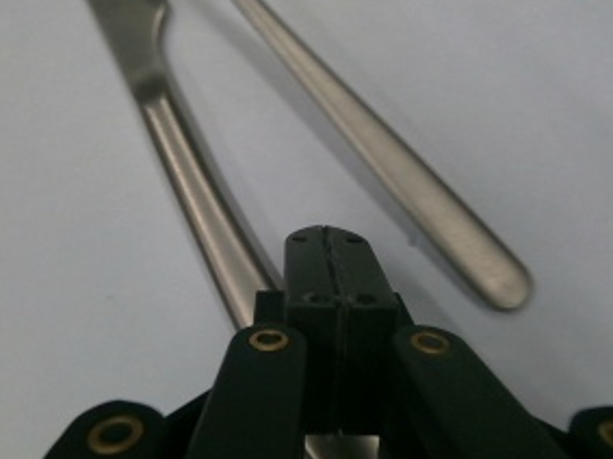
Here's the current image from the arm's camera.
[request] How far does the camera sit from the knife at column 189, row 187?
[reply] ~12.5 cm
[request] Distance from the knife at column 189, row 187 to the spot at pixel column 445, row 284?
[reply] ~7.0 cm
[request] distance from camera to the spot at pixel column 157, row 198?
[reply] ~12.5 cm
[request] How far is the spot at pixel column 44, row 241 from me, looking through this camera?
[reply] ~12.3 cm
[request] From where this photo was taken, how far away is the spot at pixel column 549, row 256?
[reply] ~11.6 cm
